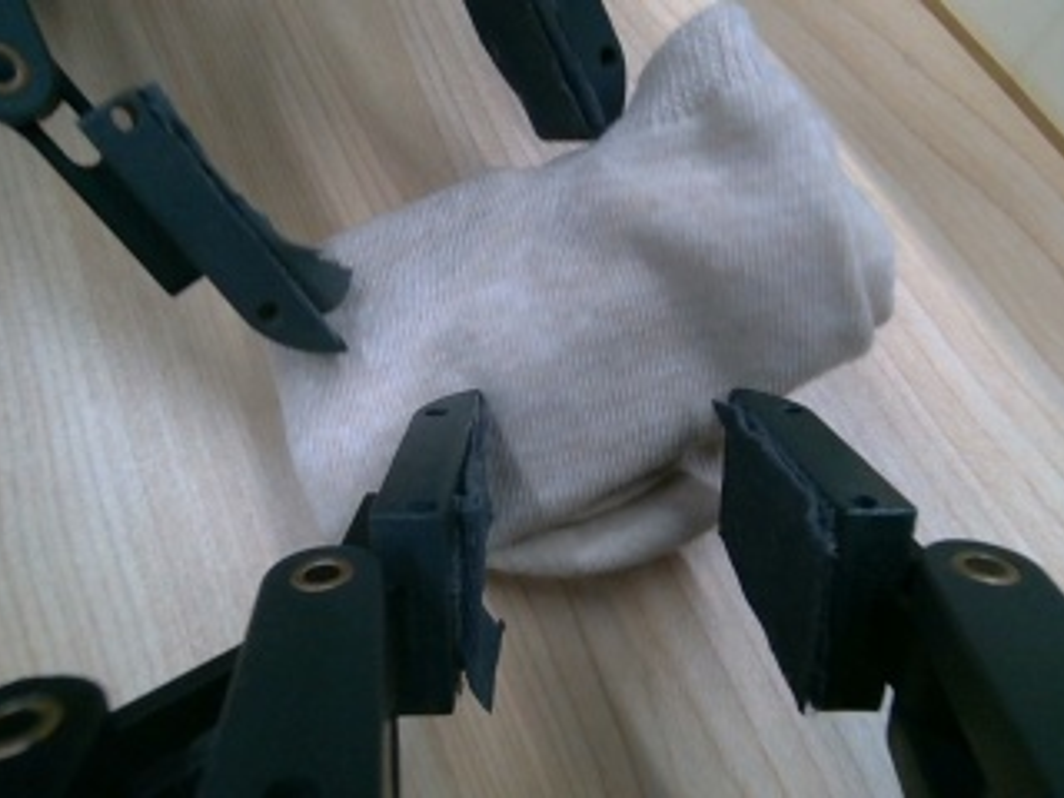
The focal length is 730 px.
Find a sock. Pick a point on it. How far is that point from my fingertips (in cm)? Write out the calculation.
Where the fingertips would meet: pixel (601, 440), depth ≈ 11.2 cm
Sock: pixel (640, 274), depth ≈ 8.9 cm
Forward = object depth - fingertip depth = 8.9 - 11.2 = -2.3 cm
Right of the fingertips ≈ 0.3 cm
Down from the fingertips ≈ -2.2 cm
Distance = sqrt(forward^2 + right^2 + down^2) = sqrt((-2.3)^2 + 0.3^2 + (-2.2)^2) = 3.2 cm
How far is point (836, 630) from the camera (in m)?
0.066
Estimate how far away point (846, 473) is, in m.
0.070
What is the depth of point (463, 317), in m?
0.092
